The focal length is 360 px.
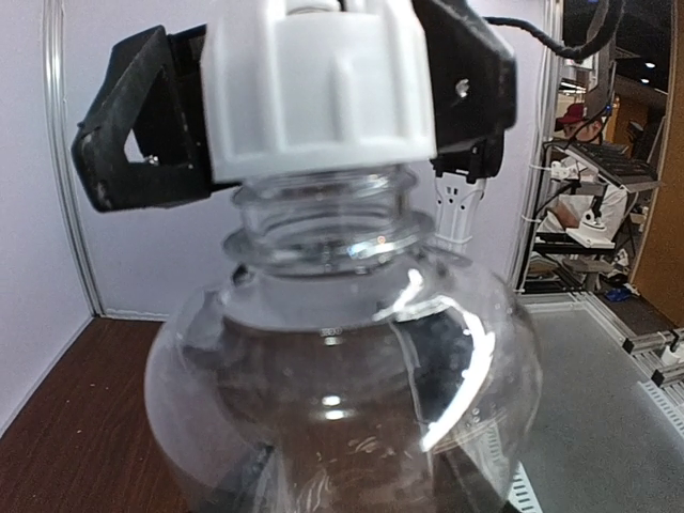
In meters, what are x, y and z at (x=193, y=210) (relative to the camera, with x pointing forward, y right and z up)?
(0.665, -0.314, 0.115)

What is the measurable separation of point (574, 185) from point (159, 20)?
3.010 feet

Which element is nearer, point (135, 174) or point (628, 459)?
point (135, 174)

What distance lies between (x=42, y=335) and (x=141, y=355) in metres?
0.238

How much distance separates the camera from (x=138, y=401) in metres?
0.500

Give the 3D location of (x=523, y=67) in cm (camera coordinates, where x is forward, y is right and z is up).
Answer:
(56.9, 33.3, 38.7)

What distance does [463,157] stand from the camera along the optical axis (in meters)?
0.436

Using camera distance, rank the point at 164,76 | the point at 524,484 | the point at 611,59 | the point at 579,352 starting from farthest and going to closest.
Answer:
1. the point at 579,352
2. the point at 611,59
3. the point at 524,484
4. the point at 164,76

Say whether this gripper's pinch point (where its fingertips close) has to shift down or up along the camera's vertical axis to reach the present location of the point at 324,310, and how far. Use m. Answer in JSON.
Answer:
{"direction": "up", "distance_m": 0.046}

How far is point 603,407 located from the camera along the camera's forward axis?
0.486 metres

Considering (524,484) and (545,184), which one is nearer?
(524,484)

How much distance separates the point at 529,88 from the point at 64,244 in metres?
1.039

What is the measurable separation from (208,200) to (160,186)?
626 mm

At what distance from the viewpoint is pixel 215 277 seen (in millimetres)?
730

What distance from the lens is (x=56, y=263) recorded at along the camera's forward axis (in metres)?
0.601

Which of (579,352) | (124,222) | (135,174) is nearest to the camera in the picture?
(135,174)

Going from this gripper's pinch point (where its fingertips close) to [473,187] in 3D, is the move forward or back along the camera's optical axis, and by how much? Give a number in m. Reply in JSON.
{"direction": "forward", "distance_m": 0.350}

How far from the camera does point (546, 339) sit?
0.674 meters

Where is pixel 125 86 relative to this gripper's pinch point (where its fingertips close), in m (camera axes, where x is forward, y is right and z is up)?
(-0.025, -0.056, 0.097)

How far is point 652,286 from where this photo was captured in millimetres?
2106

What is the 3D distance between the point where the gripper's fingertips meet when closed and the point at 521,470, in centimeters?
44.8

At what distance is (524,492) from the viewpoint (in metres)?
0.370

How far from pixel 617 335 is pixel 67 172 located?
129.0 cm

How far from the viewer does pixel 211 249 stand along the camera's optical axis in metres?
0.703

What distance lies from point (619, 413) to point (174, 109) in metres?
0.706

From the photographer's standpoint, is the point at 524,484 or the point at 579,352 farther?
the point at 579,352

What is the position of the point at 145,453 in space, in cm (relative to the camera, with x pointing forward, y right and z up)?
(41.1, -29.5, -26.7)
